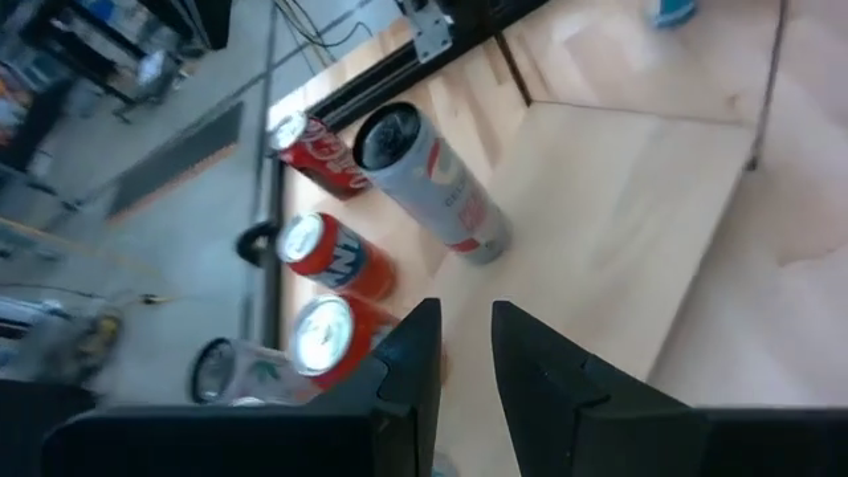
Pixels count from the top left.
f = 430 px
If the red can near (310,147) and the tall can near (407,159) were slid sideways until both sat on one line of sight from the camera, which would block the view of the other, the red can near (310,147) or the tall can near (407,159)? the tall can
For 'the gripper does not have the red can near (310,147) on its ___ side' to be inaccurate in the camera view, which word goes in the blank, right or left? left
